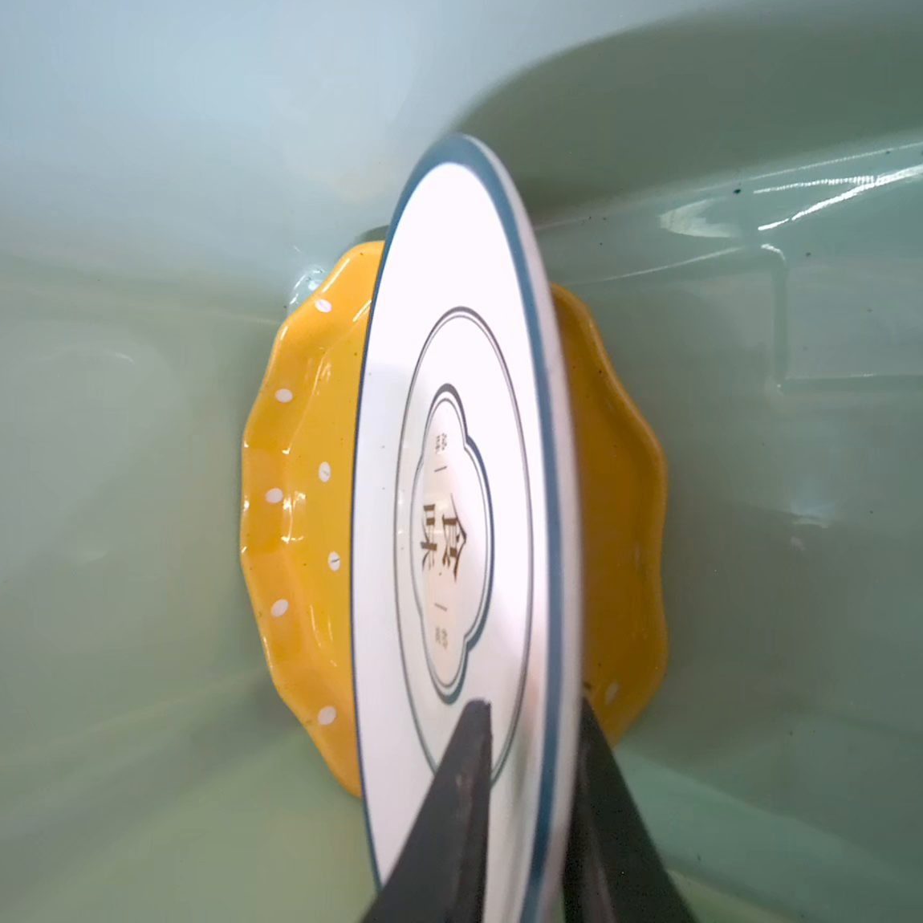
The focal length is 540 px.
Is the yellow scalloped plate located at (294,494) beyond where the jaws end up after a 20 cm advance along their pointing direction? No
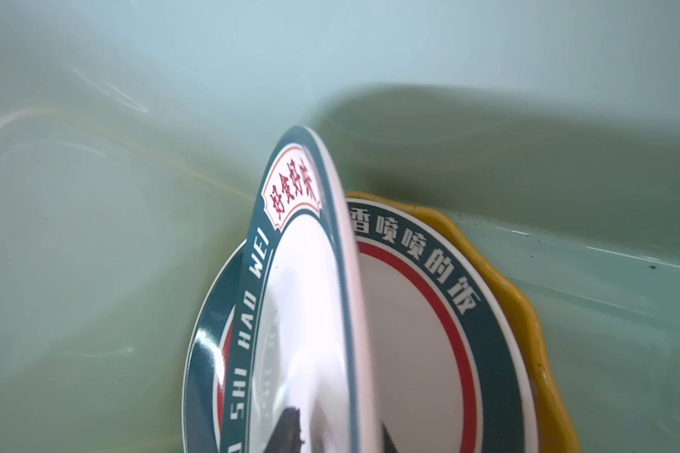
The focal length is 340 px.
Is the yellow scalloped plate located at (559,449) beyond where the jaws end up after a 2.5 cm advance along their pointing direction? No
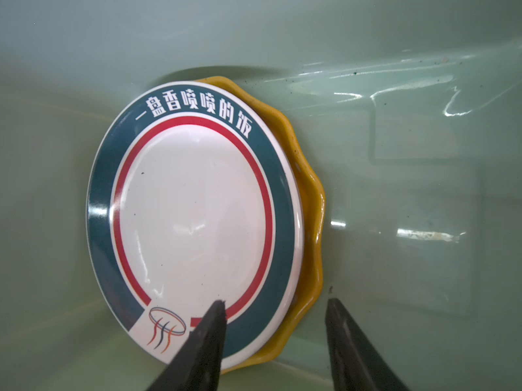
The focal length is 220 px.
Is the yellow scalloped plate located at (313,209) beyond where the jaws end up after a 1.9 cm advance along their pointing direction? Yes
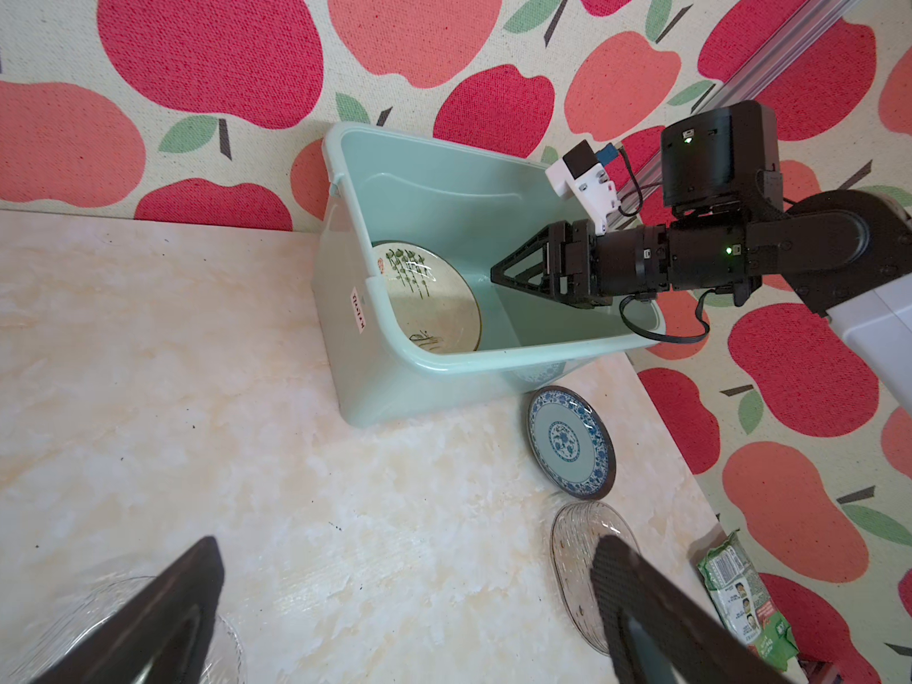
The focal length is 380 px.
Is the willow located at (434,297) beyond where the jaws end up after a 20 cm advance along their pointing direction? Yes
